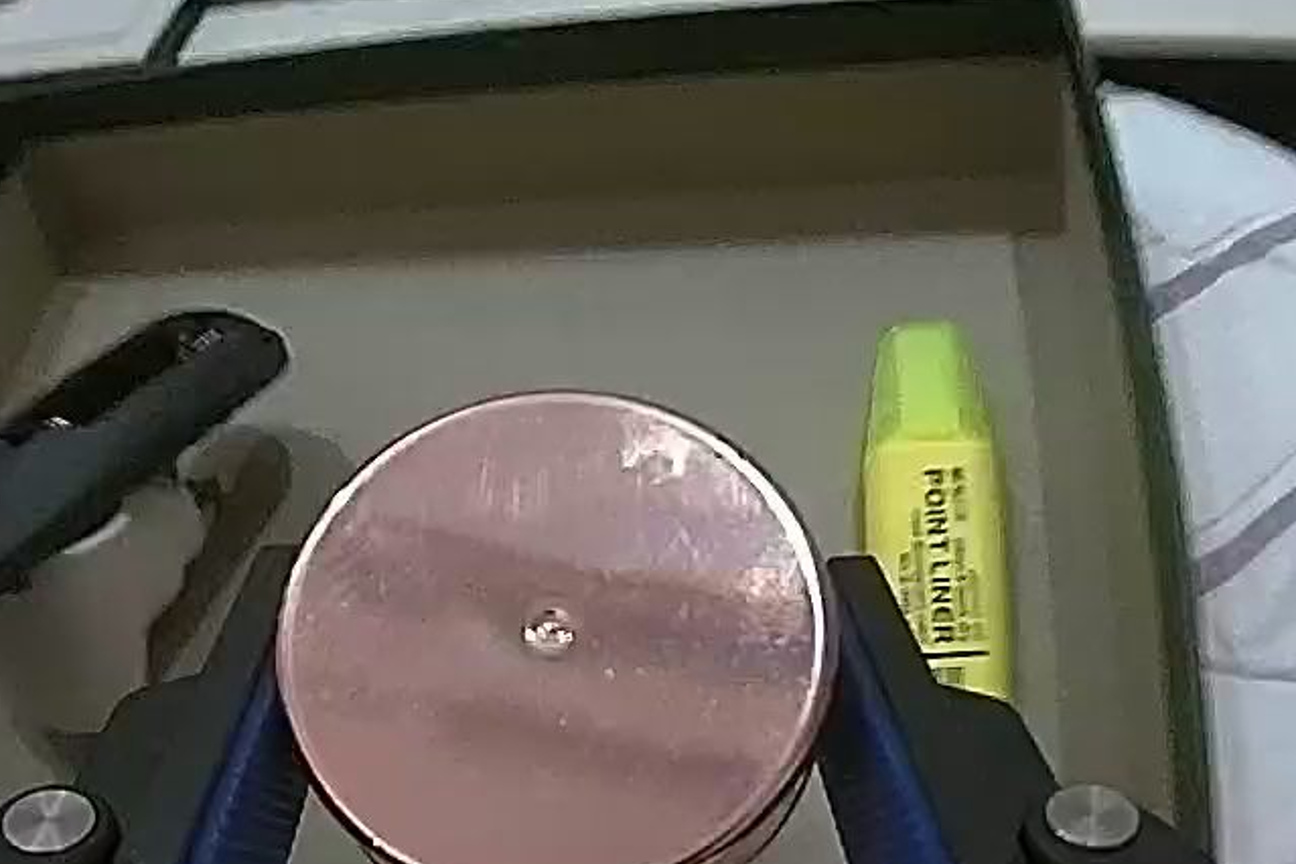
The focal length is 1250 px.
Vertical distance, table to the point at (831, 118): 1 inch
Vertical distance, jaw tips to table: 4 inches
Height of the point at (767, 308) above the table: 0 inches
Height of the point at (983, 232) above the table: 0 inches
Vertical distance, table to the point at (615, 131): 1 inch
